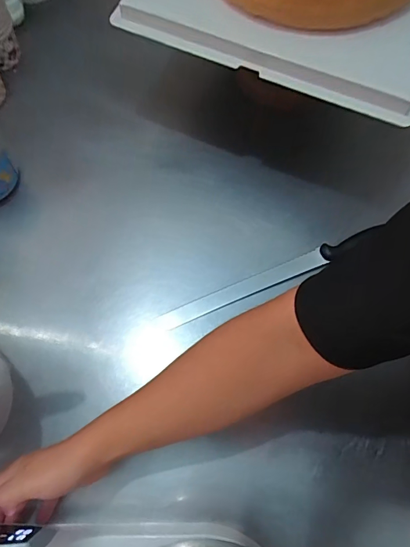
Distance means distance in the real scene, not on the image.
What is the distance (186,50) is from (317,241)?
0.932 ft

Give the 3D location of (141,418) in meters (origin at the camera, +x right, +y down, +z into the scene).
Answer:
(-0.058, 0.133, 0.315)

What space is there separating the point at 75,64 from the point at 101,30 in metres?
0.08

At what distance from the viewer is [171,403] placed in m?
0.32

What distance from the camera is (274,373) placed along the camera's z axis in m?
0.30

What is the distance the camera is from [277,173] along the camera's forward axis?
585mm

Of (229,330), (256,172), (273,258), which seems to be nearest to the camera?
(229,330)

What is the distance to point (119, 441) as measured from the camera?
0.31 metres

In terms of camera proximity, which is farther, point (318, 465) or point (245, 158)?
point (245, 158)

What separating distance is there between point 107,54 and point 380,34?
49.7cm

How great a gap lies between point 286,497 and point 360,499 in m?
0.08

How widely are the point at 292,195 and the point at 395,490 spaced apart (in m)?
0.40

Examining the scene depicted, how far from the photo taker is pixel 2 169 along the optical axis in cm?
51.2

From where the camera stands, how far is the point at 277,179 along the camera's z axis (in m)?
0.58

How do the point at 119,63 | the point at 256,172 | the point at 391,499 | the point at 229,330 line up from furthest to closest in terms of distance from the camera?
the point at 119,63, the point at 256,172, the point at 391,499, the point at 229,330

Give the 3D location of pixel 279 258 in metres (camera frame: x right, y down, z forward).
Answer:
(0.098, -0.015, 0.524)

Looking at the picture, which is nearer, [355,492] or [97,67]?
[355,492]

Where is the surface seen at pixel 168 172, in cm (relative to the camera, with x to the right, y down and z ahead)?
(-5.8, -14.4, 57.9)

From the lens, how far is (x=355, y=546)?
382 millimetres

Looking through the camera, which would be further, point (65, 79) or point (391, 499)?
point (65, 79)

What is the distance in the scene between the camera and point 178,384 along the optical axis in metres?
0.32

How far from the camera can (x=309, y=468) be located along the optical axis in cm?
41.3

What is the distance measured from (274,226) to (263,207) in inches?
1.37
